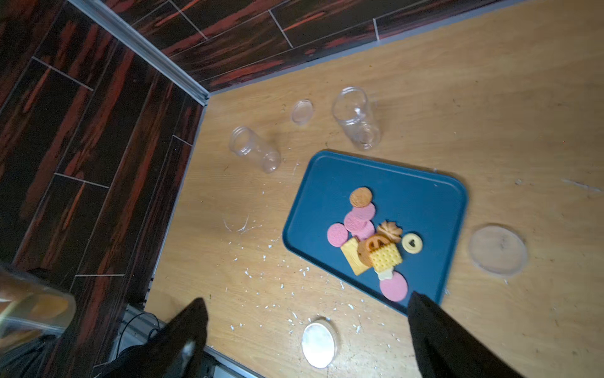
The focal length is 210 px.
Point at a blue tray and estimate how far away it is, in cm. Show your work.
Position in the image: (418, 198)
Endpoints: (291, 209), (454, 252)
Apparent span = sqrt((454 - 291)^2 + (252 - 209)^2) = 169 px
Actual span ≈ 30.8 cm
Depth = focal length * actual span / apparent span = 210 * 30.8 / 169 = 38.3 cm
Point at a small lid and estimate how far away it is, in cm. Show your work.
Position in the image: (498, 249)
Endpoints: (489, 272), (507, 229)
Apparent span = sqrt((507 - 489)^2 + (272 - 229)^2) = 47 px
Actual span ≈ 6.3 cm
Depth = focal length * actual span / apparent span = 210 * 6.3 / 47 = 28.1 cm
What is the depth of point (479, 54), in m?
0.400
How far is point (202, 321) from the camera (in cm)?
9.3
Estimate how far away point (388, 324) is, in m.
0.340
